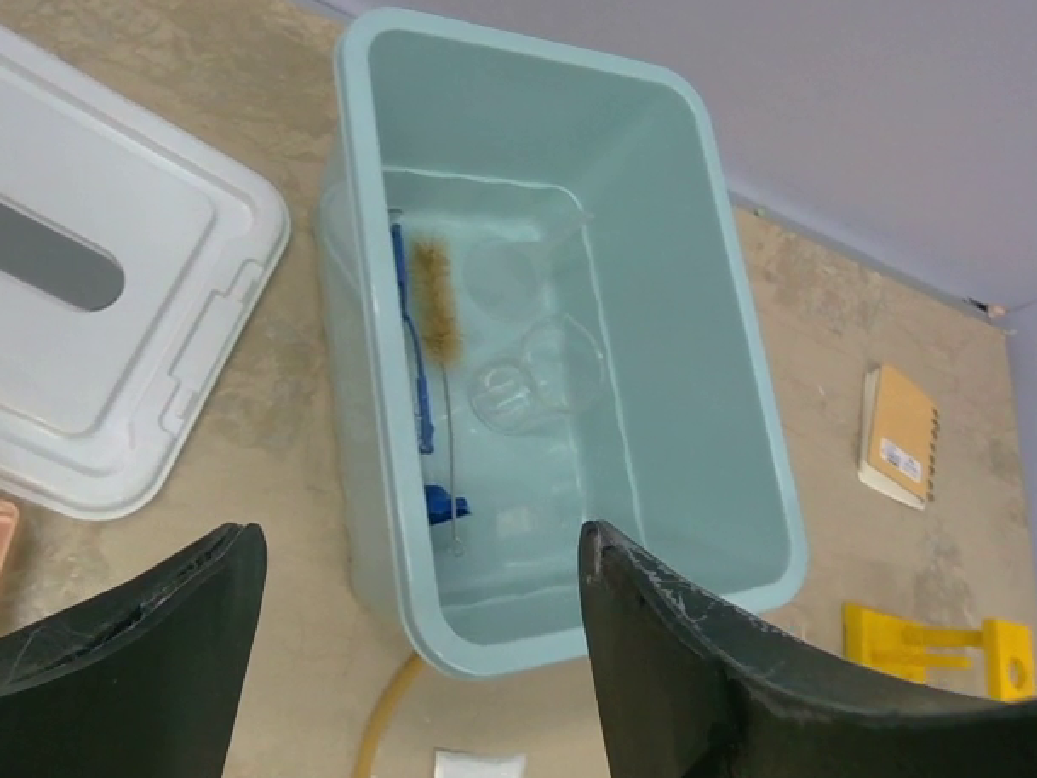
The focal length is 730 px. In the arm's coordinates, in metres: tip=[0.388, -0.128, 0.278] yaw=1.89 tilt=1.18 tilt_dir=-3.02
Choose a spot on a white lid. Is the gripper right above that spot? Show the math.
White lid: at (2, 251)
Where the gripper would land: (219, 602)
Gap right in the image ≈ -0.120 m
Gap up in the image ≈ 0.162 m
Image right, in the arm's axes = (cos(yaw), sin(yaw)) = (cos(1.89), sin(1.89)) = (-0.314, 0.949)
Image up, in the arm's axes = (-sin(yaw), cos(yaw)) = (-0.949, -0.314)
Move = gap right × image right + gap up × image up = -0.120 × (-0.314, 0.949) + 0.162 × (-0.949, -0.314) = (-0.116, -0.165) m
Goal = tip + move = (0.388, -0.128) + (-0.116, -0.165) = (0.272, -0.293) m
Length of the move = √((-0.116)² + (-0.165)²) = 0.202 m
Lined up (within 0.02 m)? 0.202 ≥ 0.02, so no
